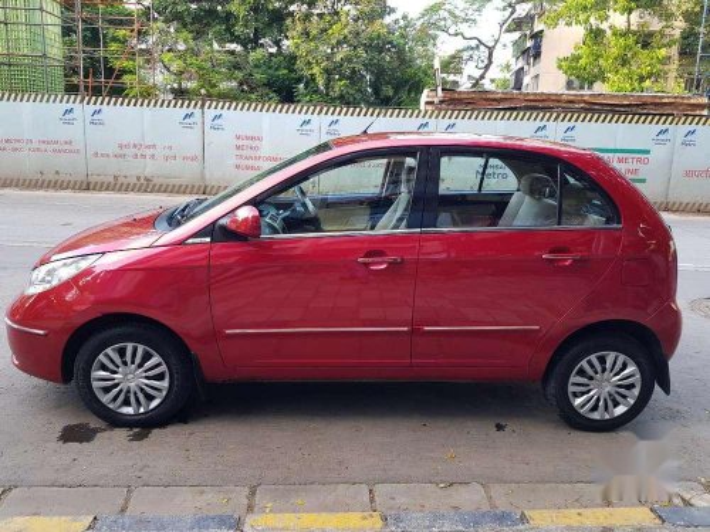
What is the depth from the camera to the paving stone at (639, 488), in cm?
334.4
